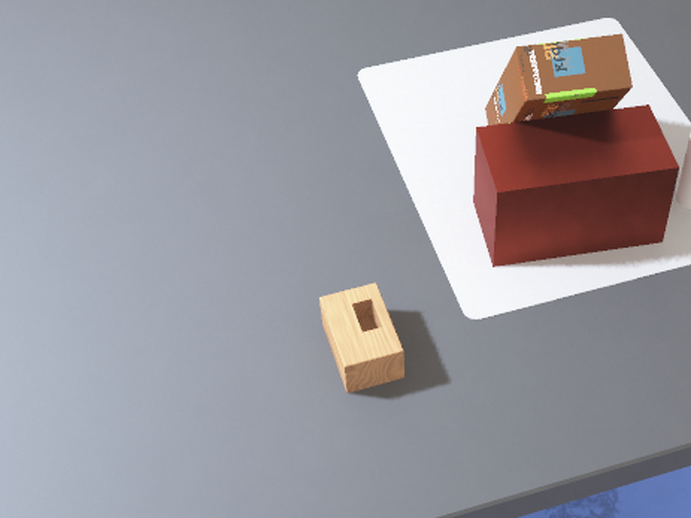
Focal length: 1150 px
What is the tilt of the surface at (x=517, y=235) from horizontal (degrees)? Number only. 90
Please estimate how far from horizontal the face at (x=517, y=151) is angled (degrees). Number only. 0
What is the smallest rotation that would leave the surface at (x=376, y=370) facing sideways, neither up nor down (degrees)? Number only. 0
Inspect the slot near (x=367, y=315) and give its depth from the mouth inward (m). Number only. 0.02
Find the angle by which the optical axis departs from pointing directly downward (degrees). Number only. 42
